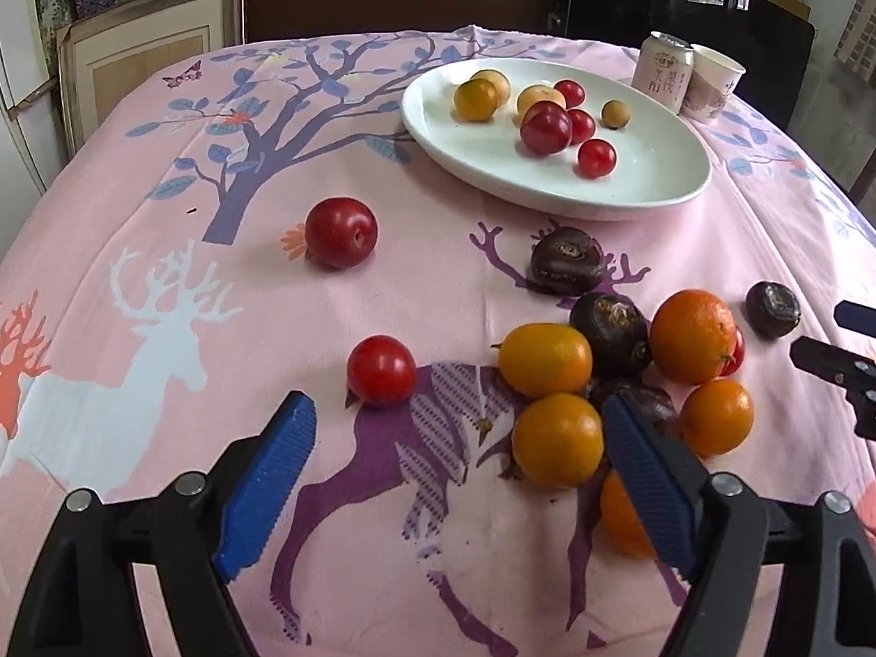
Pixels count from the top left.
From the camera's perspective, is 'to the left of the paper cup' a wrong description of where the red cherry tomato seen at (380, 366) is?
No
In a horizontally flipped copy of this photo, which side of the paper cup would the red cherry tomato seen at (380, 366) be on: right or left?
Right
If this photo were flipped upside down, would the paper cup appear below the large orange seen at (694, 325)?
Yes
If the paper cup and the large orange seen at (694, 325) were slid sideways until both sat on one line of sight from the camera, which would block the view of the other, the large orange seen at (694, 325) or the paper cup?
The large orange
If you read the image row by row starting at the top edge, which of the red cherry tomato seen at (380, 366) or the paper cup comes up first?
The paper cup
